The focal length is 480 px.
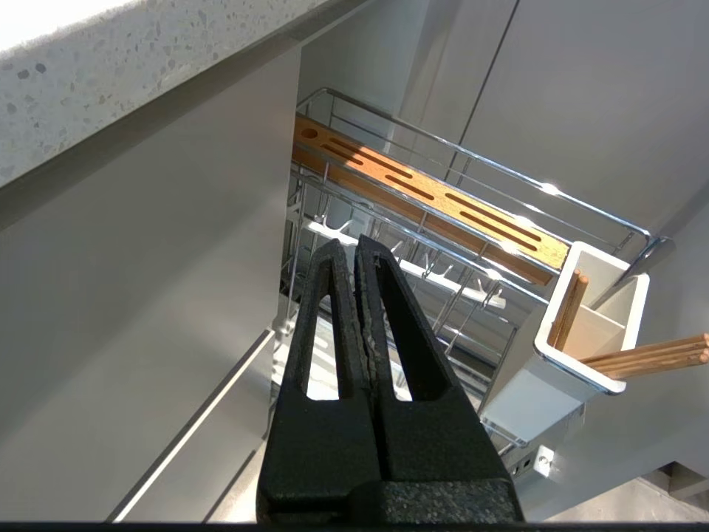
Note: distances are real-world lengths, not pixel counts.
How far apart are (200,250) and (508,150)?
503 millimetres

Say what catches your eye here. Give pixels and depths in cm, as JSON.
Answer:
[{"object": "box", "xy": [580, 347], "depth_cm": 48.0}, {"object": "rack", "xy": [426, 222], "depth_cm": 55.2}]

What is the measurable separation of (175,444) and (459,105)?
1.809ft

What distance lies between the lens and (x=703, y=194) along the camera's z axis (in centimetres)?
61.2

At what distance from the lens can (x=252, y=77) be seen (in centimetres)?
28.0

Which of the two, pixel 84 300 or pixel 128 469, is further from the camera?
pixel 128 469

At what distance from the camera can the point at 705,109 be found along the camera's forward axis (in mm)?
552

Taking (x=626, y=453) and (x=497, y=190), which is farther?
(x=497, y=190)

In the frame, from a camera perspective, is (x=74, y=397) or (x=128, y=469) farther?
(x=128, y=469)

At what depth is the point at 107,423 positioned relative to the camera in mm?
317

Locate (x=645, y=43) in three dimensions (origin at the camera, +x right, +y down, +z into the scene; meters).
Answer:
(0.304, -0.233, 0.535)

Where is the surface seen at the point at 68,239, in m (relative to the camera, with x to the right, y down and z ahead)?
(-0.132, -0.012, 0.207)

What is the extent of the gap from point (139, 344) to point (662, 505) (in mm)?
1052

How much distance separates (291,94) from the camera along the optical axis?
334mm

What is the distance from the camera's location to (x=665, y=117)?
573 mm

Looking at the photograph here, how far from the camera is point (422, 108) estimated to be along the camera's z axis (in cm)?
68.4

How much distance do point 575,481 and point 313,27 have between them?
0.482m

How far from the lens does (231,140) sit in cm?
29.2
